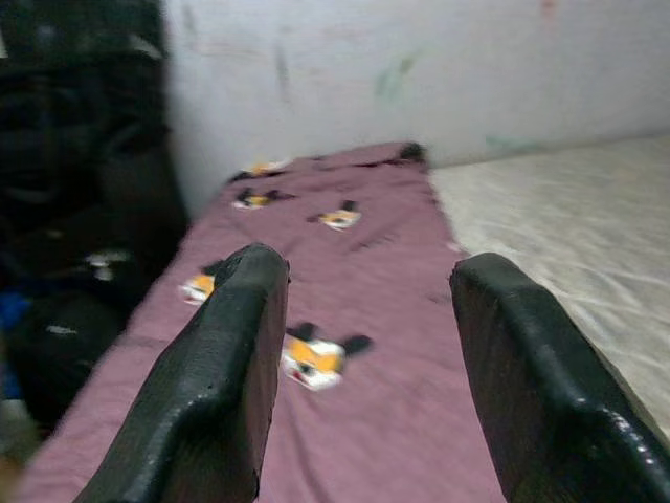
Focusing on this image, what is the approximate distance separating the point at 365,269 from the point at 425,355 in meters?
0.253

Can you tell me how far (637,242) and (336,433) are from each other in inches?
25.17

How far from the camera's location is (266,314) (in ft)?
0.240

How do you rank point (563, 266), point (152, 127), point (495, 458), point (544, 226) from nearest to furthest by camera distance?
1. point (495, 458)
2. point (563, 266)
3. point (544, 226)
4. point (152, 127)

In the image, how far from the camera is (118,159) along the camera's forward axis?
0.960 metres

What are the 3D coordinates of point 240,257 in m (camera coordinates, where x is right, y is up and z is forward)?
(-0.020, -0.002, 0.090)

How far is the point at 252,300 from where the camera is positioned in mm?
71

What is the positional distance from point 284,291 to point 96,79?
0.995 meters

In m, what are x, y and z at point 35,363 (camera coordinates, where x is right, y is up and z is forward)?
(-0.671, -0.260, 0.961)

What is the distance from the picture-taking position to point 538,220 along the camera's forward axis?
88.7 centimetres

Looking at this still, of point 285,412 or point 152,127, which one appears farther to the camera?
point 152,127

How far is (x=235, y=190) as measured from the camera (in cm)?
123.7

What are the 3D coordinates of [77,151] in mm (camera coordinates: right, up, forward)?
(-553, 207, 922)

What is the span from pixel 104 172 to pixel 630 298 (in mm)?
1054

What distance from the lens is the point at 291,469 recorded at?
44.5 centimetres

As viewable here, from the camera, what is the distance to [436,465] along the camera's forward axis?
423 mm

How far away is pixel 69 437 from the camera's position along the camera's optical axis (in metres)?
0.555

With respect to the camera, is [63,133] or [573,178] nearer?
[63,133]

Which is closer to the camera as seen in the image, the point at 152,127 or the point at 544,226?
the point at 544,226

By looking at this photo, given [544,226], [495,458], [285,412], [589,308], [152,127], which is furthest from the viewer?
[152,127]

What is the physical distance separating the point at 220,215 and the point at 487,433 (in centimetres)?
110.0

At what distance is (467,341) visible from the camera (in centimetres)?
9.4

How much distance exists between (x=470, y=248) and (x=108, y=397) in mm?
662
